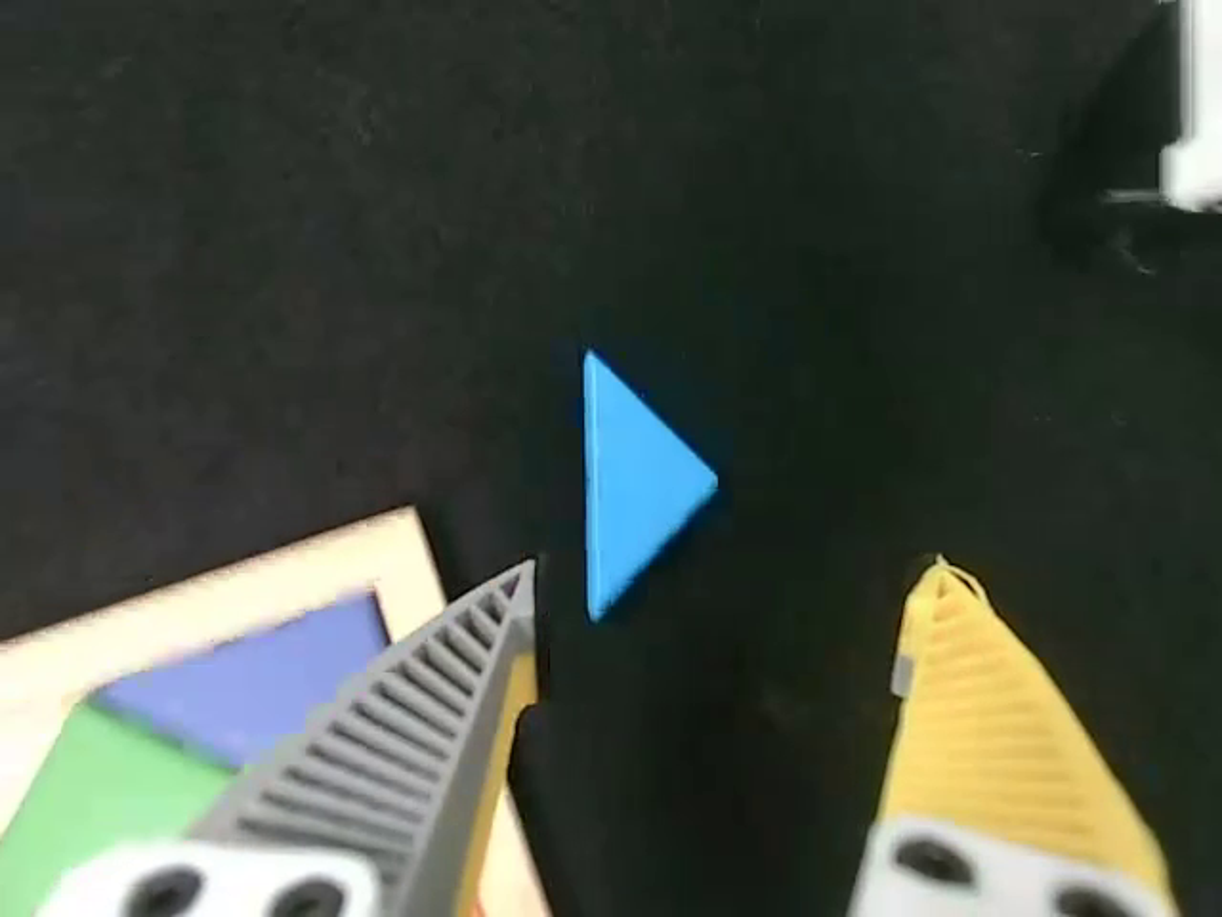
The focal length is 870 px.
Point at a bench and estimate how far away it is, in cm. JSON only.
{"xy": [287, 230], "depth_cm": 15.8}
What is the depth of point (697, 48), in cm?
16.9
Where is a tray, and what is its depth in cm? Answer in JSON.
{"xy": [249, 581], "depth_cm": 15.2}
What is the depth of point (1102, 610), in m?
0.17
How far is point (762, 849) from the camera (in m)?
0.16
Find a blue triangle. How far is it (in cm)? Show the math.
Position in the image: (638, 490)
Opposite edges: (584, 485), (716, 482)
Size in pixels = √((716 - 584)² + (485 - 482)²) = 132 px
Physical size ≈ 2.5 cm
Depth = focal length × physical size / size in pixels = 870 × 2.5 / 132 = 16.5 cm
